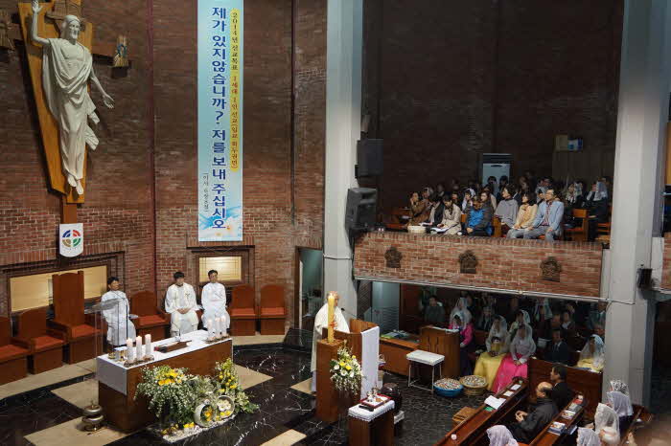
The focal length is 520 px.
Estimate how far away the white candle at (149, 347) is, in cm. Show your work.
Edge pixels: (148, 333), (148, 358)
Real size: about 36.5 cm
Size in the image = 358 - 333 = 25 px
Distance from the camera = focal length * real size / size in the image = 520 * 36.5 / 25 = 759.2 cm
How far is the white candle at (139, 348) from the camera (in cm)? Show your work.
Edge pixels: (138, 336), (139, 360)
Real size: about 35.5 cm
Size in the image = sqrt((139 - 138)^2 + (360 - 336)^2) = 24 px
Distance from the camera = focal length * real size / size in the image = 520 * 35.5 / 24 = 769.2 cm
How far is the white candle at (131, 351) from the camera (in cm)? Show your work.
Edge pixels: (130, 338), (130, 363)
Real size: about 36.1 cm
Size in the image = 363 - 338 = 25 px
Distance from the camera = focal length * real size / size in the image = 520 * 36.1 / 25 = 750.9 cm
